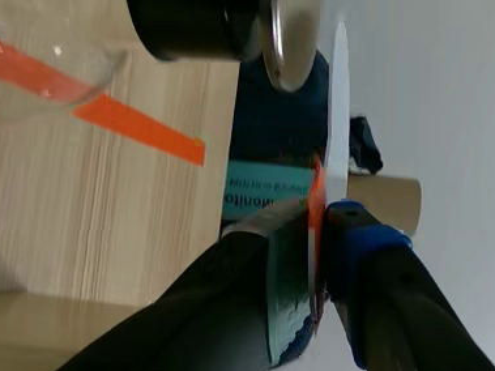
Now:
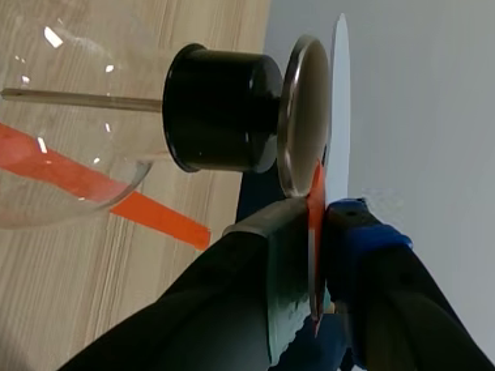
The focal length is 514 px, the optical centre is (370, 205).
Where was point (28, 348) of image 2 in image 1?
[15, 263]
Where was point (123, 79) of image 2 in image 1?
out of view
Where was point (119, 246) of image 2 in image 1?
[105, 159]
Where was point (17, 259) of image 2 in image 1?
out of view
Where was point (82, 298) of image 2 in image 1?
[70, 213]
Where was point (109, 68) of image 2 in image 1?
out of view
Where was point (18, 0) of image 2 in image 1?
out of view
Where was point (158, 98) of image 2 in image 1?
out of view
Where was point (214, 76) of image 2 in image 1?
out of view
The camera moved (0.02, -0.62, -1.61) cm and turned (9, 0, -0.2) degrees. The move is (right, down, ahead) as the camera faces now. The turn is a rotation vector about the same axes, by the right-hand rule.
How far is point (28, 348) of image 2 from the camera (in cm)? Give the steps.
Match in image 1: (15, 263)
Lens distortion: too large to triangulate
Depth by eye ≈ 25.5 cm
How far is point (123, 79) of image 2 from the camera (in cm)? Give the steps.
Match in image 1: out of view, so can't triangulate
Depth by eye ≈ 14.4 cm
